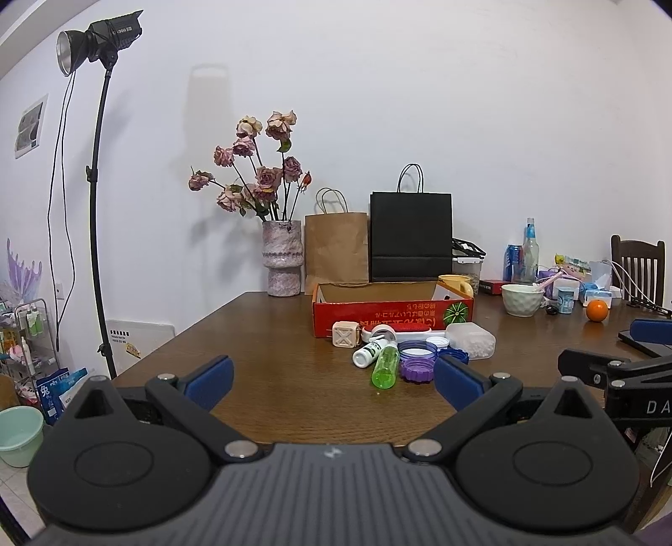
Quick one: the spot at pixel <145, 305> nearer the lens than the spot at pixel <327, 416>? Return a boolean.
False
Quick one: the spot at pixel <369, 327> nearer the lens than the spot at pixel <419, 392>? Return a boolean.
False
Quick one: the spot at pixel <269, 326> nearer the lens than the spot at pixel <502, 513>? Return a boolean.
False
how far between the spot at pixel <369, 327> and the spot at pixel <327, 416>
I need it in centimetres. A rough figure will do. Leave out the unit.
26
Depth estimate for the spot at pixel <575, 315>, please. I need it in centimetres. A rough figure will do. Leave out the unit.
66
